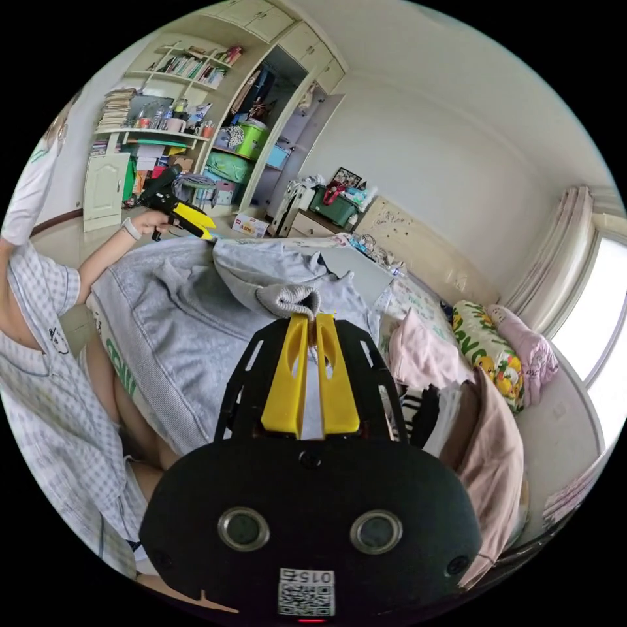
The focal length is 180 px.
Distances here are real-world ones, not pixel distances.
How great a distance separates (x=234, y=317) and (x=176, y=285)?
14.8cm

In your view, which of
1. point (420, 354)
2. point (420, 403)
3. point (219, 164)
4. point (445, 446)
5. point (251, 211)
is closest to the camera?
point (445, 446)

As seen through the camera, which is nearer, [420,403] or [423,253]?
[420,403]

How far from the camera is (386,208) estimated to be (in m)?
2.082

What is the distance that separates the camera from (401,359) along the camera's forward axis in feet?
1.718

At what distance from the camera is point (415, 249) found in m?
2.117

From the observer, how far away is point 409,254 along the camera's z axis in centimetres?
215.7

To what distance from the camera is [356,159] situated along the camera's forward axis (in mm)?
1977

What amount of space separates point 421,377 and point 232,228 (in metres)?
2.447

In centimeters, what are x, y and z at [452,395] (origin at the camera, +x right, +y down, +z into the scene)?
(28.9, 16.4, 29.0)

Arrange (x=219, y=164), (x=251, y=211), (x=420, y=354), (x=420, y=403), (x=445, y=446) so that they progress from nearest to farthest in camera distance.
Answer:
(x=445, y=446) → (x=420, y=403) → (x=420, y=354) → (x=219, y=164) → (x=251, y=211)

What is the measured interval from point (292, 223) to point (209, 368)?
2.319 metres

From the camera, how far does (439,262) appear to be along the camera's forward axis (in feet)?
6.760

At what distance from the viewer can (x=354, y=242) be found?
73.57 inches

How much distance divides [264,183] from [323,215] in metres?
1.327

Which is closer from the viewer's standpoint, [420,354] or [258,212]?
[420,354]

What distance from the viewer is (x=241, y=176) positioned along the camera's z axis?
6.497ft

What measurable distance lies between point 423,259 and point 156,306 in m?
2.666

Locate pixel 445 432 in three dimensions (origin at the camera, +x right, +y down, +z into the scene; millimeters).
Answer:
(242, 211, 241)

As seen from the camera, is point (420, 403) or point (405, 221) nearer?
point (420, 403)

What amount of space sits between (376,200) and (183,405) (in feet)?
8.950

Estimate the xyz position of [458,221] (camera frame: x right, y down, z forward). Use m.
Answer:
(1.961, -1.256, 1.789)

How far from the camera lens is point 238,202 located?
231.5cm
